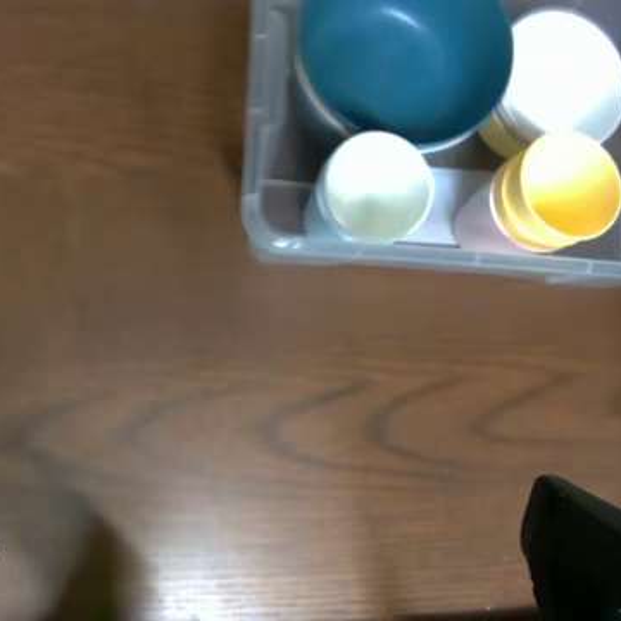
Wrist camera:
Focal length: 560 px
Query: I'm aiming for the cup located at (370, 204): left or right from here?
Result: right
Query: How far in front of the tool tip does the cup located at (370, 204) sit along the gripper's pointing direction, ignoring sideways offset in m? Roughly is fine.
Result: approximately 0.31 meters
